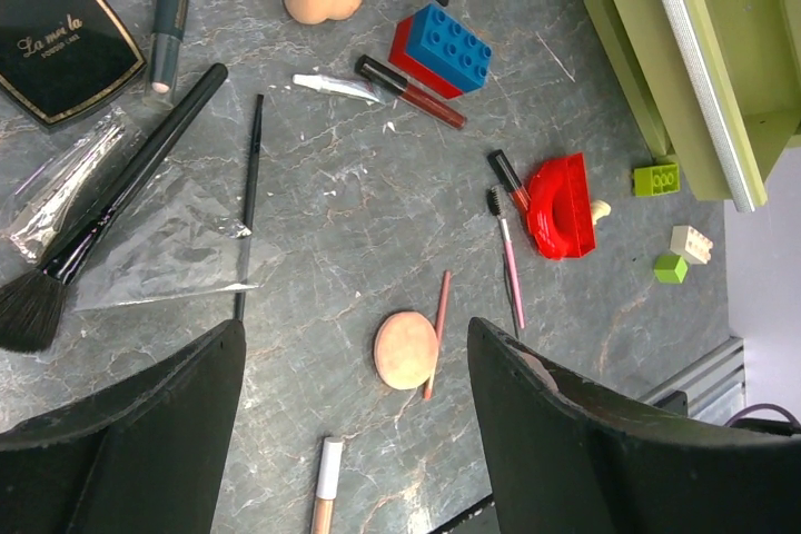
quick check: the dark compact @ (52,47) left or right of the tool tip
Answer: left
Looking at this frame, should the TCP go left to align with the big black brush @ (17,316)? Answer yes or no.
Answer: Yes.
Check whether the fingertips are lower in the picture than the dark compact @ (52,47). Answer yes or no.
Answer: Yes.
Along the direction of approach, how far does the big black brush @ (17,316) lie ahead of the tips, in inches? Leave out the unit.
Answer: 1.8
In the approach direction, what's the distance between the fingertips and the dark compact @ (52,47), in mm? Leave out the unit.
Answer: 147
